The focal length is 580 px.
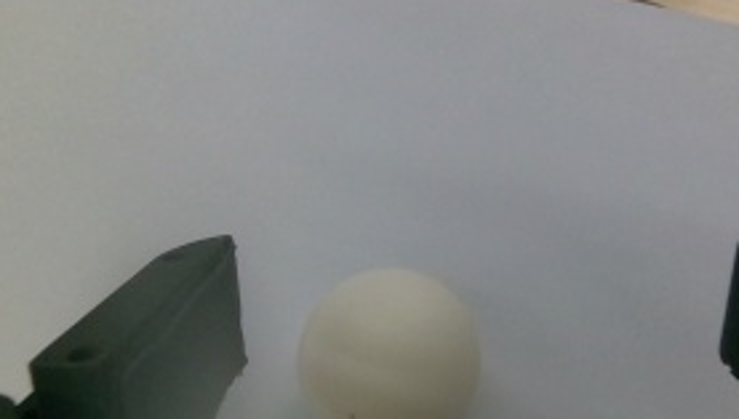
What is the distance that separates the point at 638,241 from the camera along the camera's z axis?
0.557 feet

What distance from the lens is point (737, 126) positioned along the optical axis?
0.20 metres

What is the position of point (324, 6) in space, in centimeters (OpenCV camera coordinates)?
(-2.0, -9.3, 27.1)

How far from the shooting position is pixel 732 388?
137 millimetres

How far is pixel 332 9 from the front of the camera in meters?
0.27

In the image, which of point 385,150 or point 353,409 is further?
point 385,150

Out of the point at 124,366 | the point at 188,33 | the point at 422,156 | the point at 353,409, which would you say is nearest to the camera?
the point at 124,366

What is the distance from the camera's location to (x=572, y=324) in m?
0.15

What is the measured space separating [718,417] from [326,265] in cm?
11.1

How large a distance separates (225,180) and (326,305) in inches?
3.51

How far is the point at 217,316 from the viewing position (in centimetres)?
9.0

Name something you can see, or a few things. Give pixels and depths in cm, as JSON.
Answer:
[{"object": "small cream-white ball", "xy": [390, 358], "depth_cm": 11.4}, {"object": "white table sheet", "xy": [505, 108], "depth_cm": 21.5}]

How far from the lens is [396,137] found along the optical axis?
0.685 ft

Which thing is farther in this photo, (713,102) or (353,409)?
(713,102)

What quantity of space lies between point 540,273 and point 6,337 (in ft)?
0.49

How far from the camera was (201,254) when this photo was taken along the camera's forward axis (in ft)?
0.30

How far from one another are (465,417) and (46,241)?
13.9 centimetres

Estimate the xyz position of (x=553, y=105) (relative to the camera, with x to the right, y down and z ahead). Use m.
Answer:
(0.070, -0.039, 0.215)
